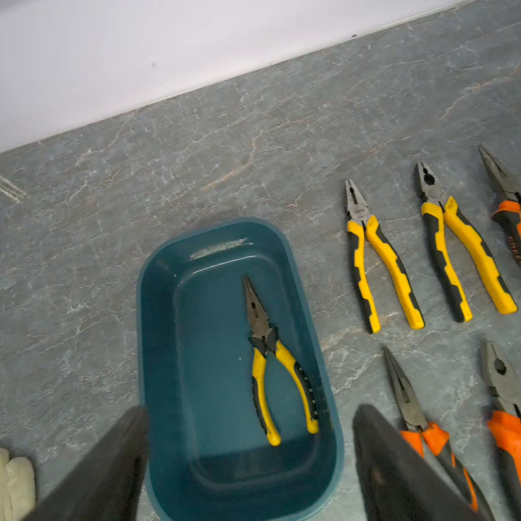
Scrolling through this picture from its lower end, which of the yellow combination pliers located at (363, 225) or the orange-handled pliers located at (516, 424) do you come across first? the orange-handled pliers
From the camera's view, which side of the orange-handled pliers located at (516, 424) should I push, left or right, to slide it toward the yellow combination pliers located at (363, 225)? right
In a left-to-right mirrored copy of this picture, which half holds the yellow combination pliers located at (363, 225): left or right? left
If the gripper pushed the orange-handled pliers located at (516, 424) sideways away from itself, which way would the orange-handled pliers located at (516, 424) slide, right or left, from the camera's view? right
